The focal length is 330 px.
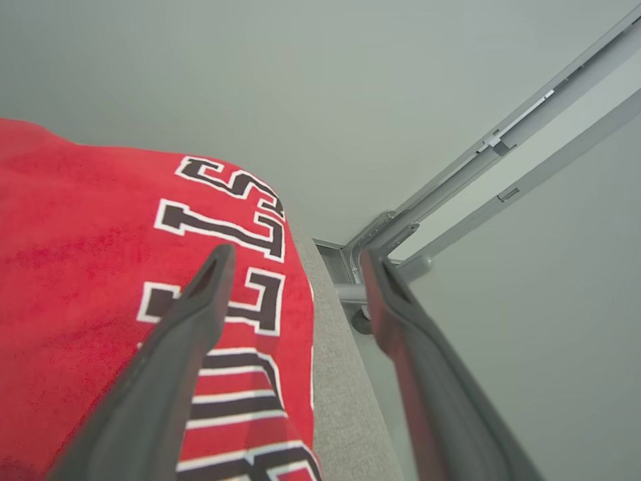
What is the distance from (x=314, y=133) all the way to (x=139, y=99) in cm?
26.7

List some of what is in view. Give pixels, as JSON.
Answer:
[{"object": "black-and-white lettering", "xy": [222, 226]}, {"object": "garment", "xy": [9, 266]}]

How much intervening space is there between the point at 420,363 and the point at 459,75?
584 millimetres

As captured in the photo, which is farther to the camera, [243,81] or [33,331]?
[243,81]

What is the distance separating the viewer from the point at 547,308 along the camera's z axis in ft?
1.721

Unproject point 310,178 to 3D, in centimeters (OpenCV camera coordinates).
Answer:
(-2.2, -12.0, 63.5)

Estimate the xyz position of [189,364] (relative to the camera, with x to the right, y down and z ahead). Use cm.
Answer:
(-2.9, 2.8, 7.1)

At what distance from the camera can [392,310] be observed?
80mm

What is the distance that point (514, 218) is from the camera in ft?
1.923

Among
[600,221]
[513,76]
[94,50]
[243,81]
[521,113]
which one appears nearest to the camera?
[94,50]

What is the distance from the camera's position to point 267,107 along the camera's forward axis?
0.489 metres

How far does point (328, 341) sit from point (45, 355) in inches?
7.72

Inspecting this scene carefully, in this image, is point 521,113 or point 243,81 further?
point 521,113

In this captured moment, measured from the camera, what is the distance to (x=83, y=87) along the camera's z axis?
394 millimetres

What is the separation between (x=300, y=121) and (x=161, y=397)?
51.6 cm

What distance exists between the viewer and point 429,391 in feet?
0.209

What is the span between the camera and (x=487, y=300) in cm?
59.7

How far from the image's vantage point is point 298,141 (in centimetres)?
55.9
